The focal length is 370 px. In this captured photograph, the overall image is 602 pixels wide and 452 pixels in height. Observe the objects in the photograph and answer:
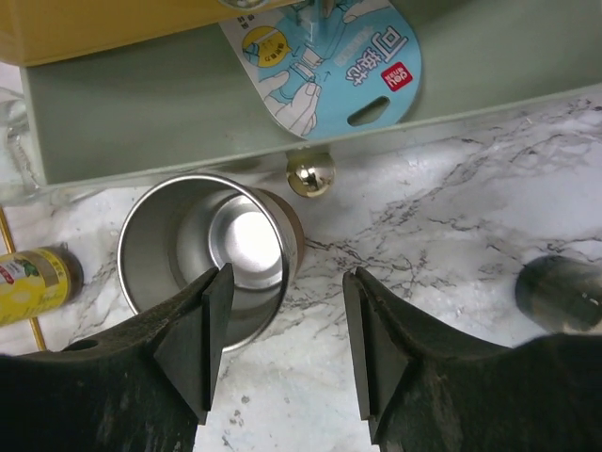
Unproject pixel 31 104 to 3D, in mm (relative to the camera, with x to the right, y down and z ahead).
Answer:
(-111, -50, 148)

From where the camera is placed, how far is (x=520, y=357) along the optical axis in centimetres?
3.5

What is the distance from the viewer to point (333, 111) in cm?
17.9

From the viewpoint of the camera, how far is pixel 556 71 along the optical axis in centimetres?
13.2

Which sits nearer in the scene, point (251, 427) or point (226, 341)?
point (226, 341)

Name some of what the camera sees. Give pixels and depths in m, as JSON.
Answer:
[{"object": "steel cup", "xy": [202, 250], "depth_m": 0.233}]

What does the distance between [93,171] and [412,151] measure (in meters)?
0.170

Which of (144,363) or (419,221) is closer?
(144,363)

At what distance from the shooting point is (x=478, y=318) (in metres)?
0.222

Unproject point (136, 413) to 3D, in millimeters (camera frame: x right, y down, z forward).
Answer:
(-29, 32, 63)

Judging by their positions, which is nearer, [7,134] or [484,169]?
[484,169]

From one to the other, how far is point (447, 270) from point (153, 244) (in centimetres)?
16.7

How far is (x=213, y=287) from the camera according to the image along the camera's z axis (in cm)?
11.7

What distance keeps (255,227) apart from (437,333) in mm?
170

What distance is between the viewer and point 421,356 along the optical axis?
0.061 meters

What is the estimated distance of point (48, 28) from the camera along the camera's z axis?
4.75 inches

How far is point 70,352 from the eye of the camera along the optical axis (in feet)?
0.215

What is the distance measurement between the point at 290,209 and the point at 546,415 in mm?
195
